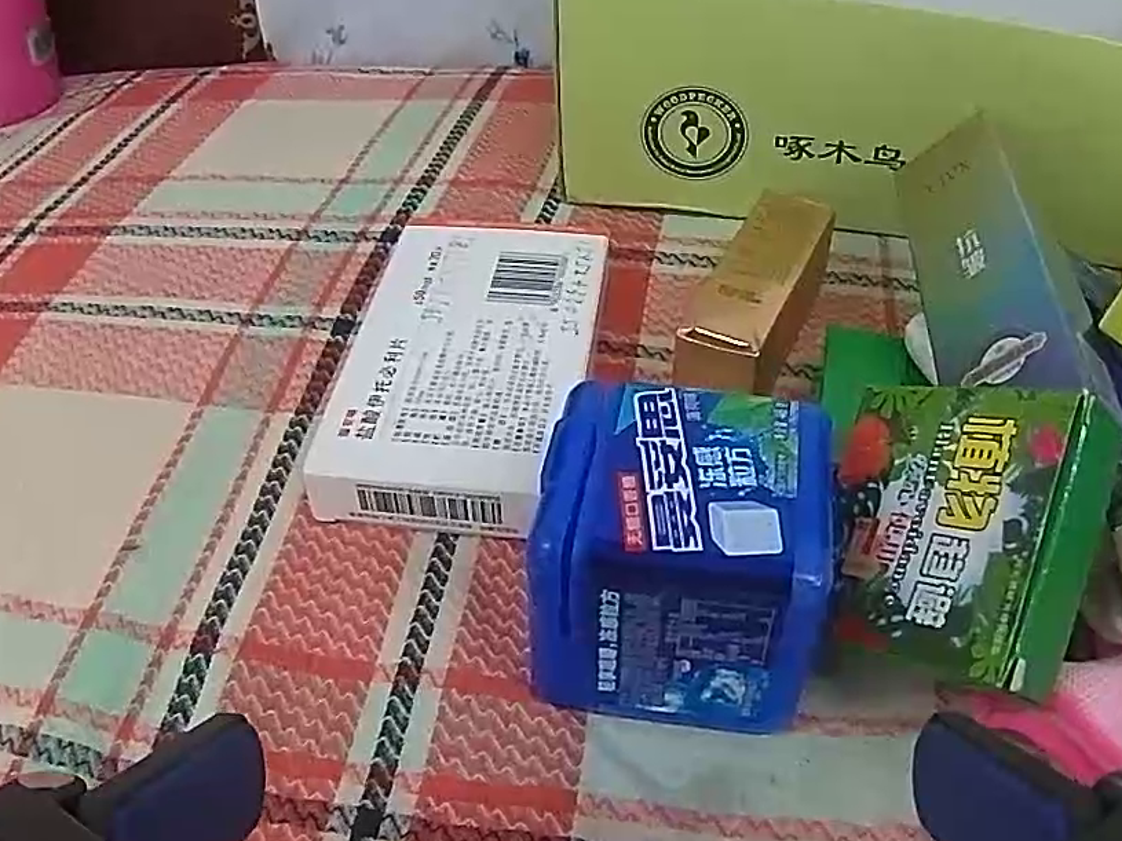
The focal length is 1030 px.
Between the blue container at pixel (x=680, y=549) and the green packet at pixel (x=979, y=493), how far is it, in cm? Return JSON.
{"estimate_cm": 6.2}
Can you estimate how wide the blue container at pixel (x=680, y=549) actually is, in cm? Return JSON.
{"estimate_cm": 5.6}
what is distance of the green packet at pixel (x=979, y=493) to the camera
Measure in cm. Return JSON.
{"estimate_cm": 19.3}
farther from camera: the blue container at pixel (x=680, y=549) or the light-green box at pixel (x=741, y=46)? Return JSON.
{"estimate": "light-green box"}
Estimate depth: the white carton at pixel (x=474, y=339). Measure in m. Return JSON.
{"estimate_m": 0.281}
